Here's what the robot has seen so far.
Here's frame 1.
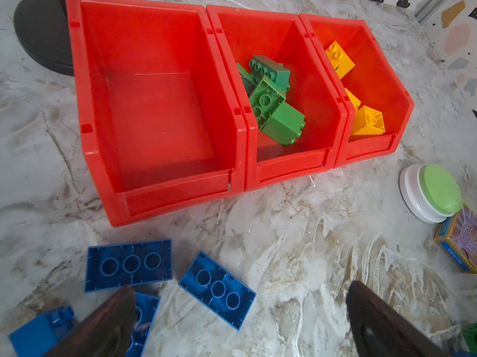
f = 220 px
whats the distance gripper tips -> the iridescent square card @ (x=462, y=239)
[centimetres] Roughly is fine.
38 cm.
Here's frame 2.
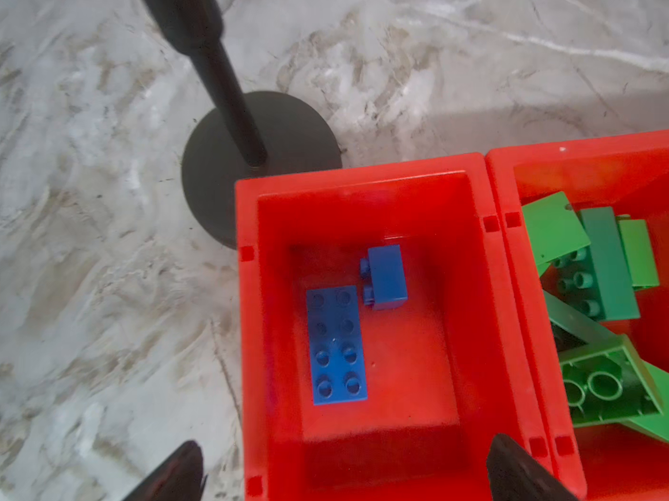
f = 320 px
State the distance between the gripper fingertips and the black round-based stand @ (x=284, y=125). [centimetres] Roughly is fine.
It's 21 cm.
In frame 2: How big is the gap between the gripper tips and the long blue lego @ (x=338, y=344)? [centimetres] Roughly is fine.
The gap is 10 cm.
